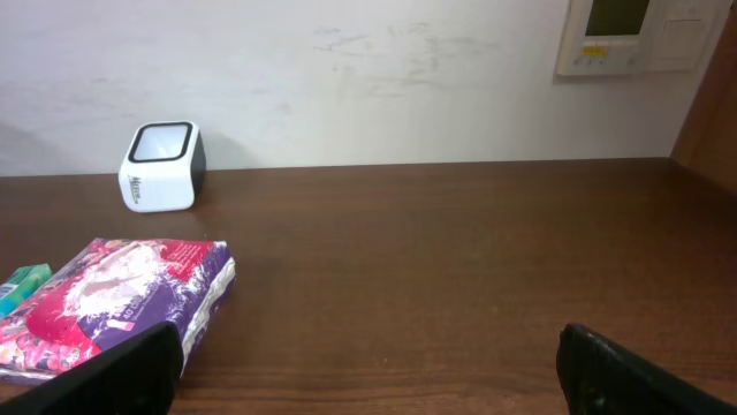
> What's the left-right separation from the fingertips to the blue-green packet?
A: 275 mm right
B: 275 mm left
B
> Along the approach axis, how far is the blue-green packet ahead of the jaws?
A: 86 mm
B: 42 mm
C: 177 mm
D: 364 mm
C
